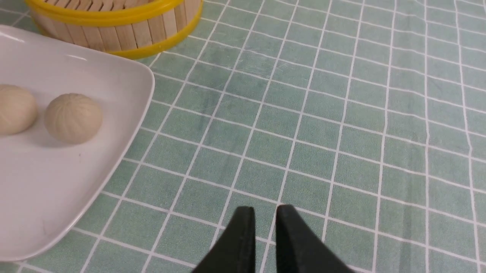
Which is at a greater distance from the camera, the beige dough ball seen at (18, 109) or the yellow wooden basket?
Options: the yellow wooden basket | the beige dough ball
the yellow wooden basket

